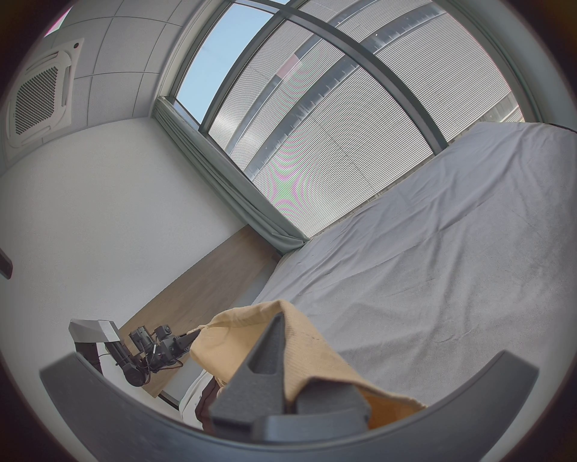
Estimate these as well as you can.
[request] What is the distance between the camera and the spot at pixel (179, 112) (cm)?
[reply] 126.3
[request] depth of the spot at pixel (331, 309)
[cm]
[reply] 46.8
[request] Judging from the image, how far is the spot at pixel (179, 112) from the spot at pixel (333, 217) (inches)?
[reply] 79.4
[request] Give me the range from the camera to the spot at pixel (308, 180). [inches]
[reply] 48.4
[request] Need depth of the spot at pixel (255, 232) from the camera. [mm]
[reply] 1522
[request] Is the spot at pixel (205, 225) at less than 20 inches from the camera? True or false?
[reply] False.
